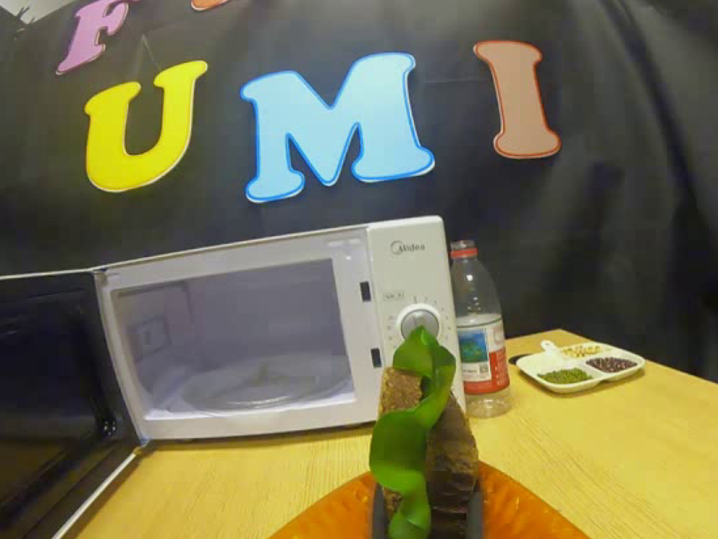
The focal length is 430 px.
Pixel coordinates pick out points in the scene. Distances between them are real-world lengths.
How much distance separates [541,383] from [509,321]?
0.313 meters

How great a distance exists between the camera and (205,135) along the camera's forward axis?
0.791 meters

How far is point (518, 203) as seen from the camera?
778mm

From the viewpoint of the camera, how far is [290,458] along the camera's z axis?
406 mm

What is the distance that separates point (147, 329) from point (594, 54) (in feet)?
3.433

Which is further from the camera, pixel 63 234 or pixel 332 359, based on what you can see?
pixel 63 234

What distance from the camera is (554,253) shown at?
77.9cm

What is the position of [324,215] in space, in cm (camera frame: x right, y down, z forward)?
(-6.5, -11.2, 77.6)

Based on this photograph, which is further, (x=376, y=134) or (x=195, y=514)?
(x=376, y=134)

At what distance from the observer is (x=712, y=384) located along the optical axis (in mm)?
360

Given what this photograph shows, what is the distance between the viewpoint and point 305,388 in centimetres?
50.3

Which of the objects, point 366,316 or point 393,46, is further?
point 393,46

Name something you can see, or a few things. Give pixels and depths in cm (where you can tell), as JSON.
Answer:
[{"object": "plastic water bottle", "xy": [480, 333]}, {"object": "white microwave", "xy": [270, 327]}, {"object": "small divided dish", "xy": [581, 365], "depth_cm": 51.0}]

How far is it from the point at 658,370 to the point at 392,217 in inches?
20.80

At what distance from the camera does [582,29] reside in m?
0.756

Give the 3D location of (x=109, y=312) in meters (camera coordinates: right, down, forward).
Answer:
(-0.290, 0.050, 0.433)

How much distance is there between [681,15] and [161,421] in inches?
47.47

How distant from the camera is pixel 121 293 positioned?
0.454 m
